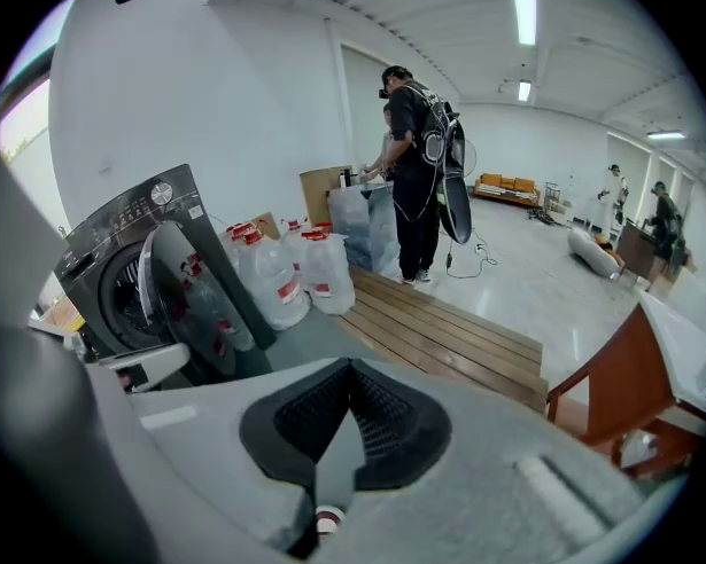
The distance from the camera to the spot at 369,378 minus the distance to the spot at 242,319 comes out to -56 centimetres.
